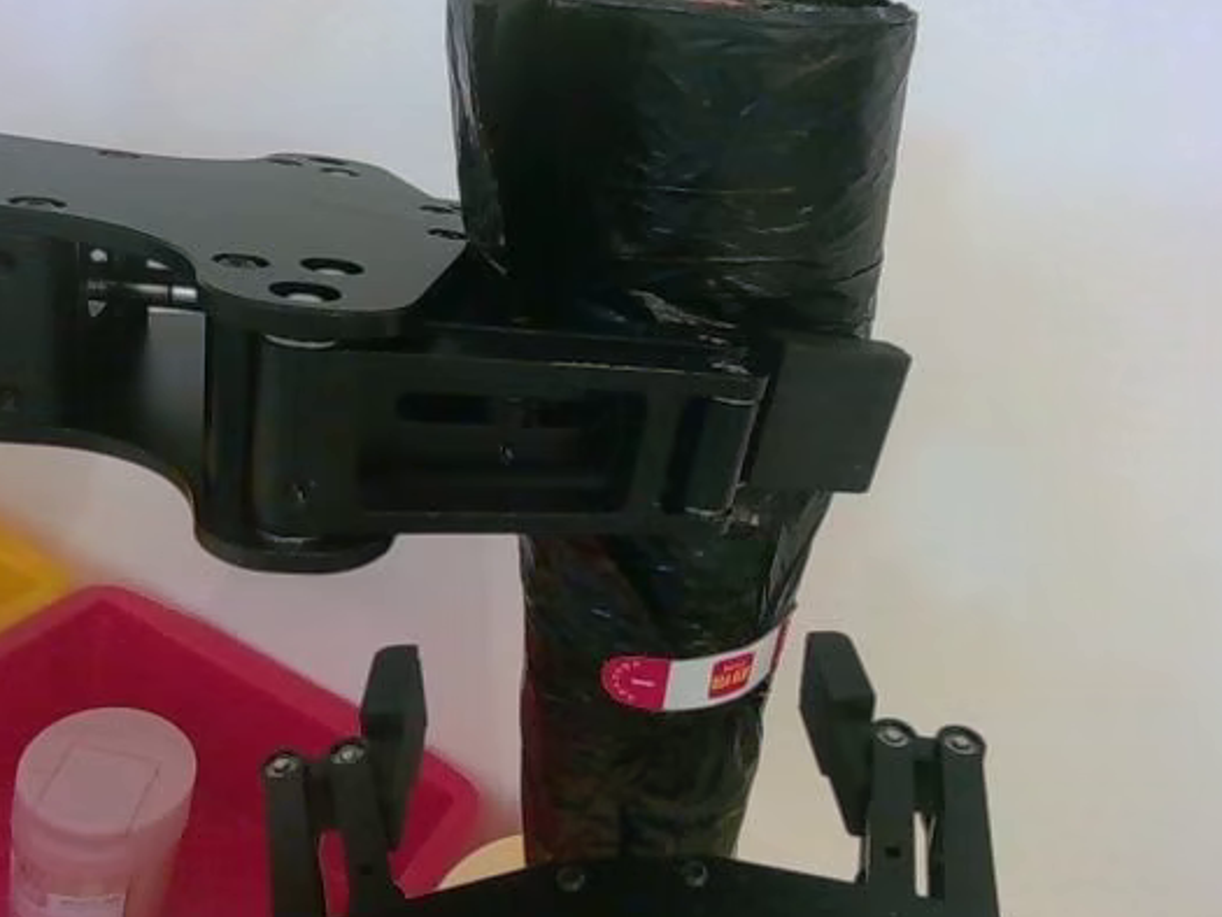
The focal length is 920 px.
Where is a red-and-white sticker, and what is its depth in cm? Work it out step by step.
Position in the image: (636, 680)
Opposite edges: (608, 693), (775, 660)
Span in the image = sqrt((775 - 608)^2 + (693 - 660)^2) = 170 px
Actual span ≈ 2.6 cm
Distance = focal length * actual span / span in the image = 920 * 2.6 / 170 = 14.1 cm
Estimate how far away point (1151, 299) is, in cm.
23.0
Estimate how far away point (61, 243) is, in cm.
8.5
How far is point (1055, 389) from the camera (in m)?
0.24
